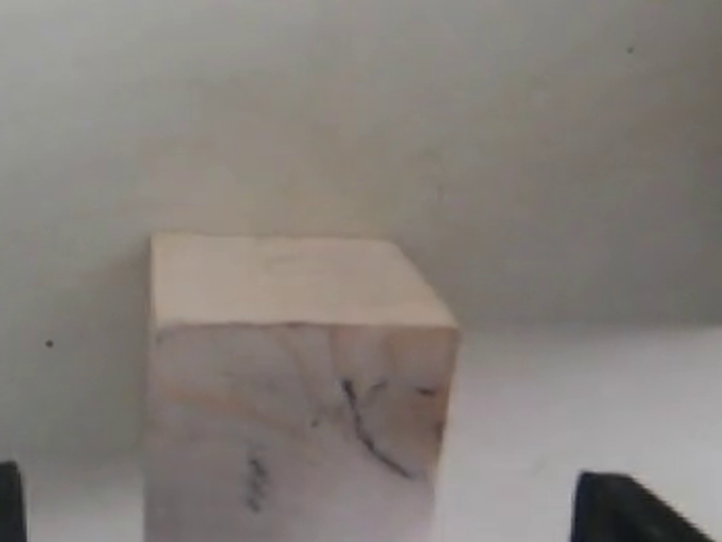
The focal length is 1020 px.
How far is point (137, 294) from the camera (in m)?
0.166
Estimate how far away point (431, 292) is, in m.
0.146
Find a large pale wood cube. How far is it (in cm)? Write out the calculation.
Pixel: (298, 371)
Opposite edges: (148, 406), (446, 414)
Span in pixels = √((446 - 148)² + (414 - 406)²) = 298 px
True span ≈ 4.0 cm
Depth = focal length · true span / span in pixels = 1020 · 4.0 / 298 = 13.7 cm
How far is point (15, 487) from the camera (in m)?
0.115
